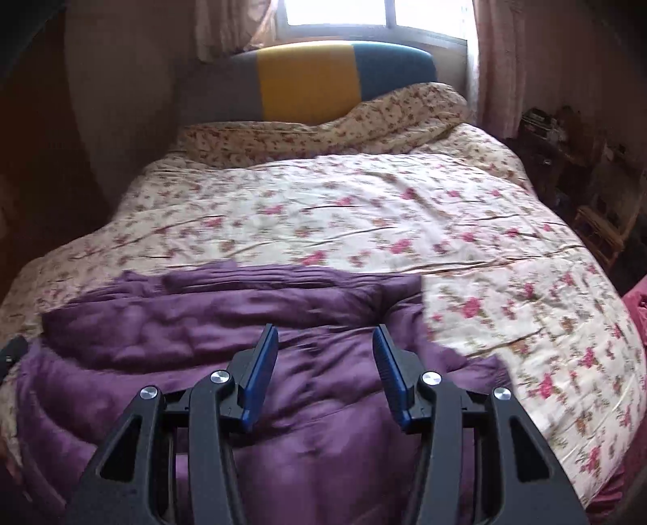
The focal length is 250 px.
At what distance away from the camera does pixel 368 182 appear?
16.26 inches

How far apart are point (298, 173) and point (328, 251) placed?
1.258ft

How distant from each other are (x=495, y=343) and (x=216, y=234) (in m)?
0.371

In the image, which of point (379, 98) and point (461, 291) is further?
point (379, 98)

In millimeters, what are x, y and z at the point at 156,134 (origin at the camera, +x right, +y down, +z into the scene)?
(-798, -660, 856)

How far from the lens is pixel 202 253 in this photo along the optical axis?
0.305 meters

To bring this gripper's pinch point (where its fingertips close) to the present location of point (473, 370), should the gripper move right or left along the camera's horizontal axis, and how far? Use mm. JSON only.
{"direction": "right", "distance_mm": 96}

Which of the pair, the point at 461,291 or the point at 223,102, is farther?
the point at 223,102

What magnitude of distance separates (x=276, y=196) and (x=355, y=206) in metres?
0.132

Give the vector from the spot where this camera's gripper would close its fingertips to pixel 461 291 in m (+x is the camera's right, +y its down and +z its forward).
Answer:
(0.145, -0.015, 0.103)

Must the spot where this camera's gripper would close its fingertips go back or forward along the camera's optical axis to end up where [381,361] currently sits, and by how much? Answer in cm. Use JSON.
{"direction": "back", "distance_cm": 3.2}

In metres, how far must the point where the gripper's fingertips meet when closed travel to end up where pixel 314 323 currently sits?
0.042

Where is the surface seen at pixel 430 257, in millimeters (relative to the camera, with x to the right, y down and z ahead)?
(126, -17, 272)

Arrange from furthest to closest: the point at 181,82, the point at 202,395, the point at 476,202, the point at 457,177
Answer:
the point at 181,82
the point at 457,177
the point at 476,202
the point at 202,395

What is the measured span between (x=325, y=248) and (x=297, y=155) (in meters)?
0.709

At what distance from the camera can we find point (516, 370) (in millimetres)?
162

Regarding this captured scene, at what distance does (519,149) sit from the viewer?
100.7cm

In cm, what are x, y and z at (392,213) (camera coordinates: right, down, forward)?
(10.1, -8.4, 34.3)

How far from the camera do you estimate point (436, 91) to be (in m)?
0.758

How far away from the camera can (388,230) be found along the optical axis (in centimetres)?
31.7

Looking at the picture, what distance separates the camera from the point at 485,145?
2.181 ft

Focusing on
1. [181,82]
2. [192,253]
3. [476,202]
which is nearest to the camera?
[192,253]

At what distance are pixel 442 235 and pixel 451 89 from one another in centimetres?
97.5

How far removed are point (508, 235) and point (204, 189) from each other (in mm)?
713

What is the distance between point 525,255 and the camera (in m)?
0.262

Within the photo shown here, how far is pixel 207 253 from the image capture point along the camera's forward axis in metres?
0.307

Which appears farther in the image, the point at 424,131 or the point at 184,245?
the point at 424,131
